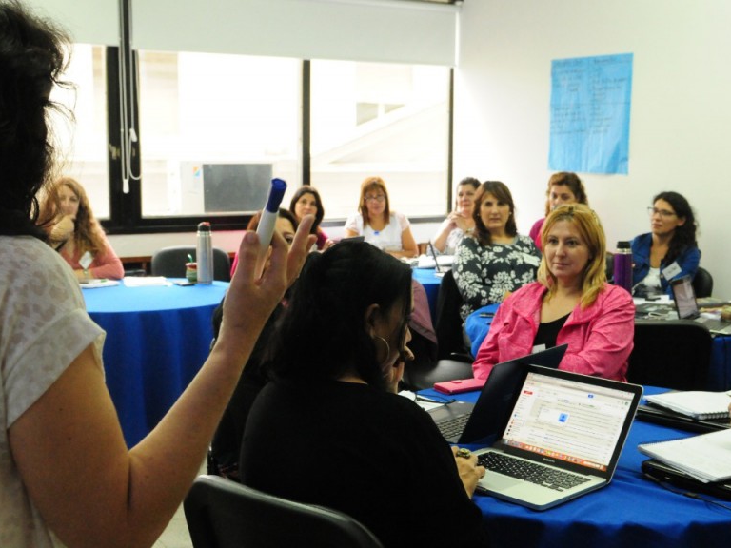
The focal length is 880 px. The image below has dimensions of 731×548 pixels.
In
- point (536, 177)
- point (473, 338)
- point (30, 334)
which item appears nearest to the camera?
point (30, 334)

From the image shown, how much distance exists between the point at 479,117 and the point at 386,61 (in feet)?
3.26

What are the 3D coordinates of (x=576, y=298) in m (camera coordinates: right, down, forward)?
(0.80, 0.09, 3.30)

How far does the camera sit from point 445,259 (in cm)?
643

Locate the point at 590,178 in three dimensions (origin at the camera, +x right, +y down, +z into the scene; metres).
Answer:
(1.75, -0.74, 6.77)

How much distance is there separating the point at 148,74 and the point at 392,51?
2.21m

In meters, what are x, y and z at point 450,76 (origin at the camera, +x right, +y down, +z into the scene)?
(0.83, -1.92, 8.49)

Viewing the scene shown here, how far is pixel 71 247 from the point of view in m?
5.16

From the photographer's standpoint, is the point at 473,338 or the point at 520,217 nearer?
the point at 473,338

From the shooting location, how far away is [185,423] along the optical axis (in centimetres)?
93

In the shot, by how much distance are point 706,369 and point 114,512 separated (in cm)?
329

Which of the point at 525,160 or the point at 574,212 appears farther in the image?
the point at 525,160

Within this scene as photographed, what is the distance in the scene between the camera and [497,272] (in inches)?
200

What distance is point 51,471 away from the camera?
0.81 metres

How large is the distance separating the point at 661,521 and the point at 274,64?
21.1 feet

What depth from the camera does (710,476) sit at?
1.93 m

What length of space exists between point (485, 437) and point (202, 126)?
561 cm

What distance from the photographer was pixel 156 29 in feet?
22.3

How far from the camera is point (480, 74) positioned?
8020mm

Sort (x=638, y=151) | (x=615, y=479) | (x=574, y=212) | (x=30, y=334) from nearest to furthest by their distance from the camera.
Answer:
1. (x=30, y=334)
2. (x=615, y=479)
3. (x=574, y=212)
4. (x=638, y=151)

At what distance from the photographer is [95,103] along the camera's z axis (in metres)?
6.83

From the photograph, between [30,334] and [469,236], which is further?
[469,236]

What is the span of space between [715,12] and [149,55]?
422 centimetres
